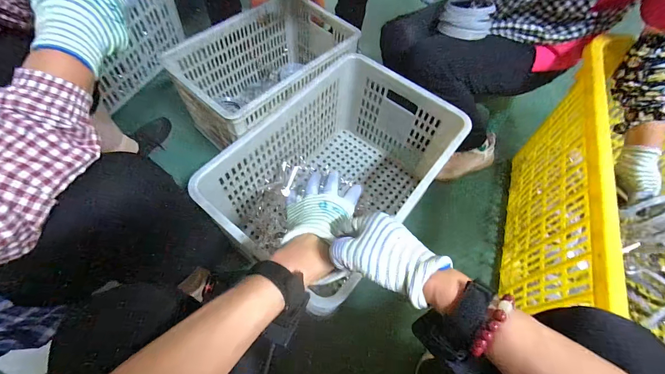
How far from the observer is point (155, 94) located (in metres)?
1.024

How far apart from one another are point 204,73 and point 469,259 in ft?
2.961

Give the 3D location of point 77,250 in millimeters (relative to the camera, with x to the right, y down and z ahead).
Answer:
(-347, 87, 406)

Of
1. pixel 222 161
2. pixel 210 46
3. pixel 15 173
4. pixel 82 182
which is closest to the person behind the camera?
pixel 15 173

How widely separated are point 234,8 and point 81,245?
32.83 inches

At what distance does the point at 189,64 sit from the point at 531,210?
3.089 feet

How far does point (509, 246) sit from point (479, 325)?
2.008 ft

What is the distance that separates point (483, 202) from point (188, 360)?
859 mm

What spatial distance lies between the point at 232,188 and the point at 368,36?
2.362ft

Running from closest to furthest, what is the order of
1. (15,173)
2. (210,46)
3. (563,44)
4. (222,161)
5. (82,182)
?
(15,173) → (82,182) → (222,161) → (563,44) → (210,46)

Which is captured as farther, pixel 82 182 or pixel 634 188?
pixel 634 188

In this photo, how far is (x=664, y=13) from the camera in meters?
0.552

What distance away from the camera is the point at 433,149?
0.781 metres

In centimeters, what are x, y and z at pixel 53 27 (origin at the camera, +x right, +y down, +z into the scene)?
(-28.8, -16.4, 30.8)

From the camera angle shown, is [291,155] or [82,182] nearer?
[82,182]

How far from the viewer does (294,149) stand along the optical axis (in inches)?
31.01

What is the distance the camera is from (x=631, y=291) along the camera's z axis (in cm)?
73.3

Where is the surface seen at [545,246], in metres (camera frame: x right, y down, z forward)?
(0.428, 0.119, 0.599)

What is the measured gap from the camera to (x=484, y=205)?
0.877m

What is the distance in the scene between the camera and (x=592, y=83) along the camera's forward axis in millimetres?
572

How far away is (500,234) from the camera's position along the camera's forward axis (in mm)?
827

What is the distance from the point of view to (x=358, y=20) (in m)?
0.997
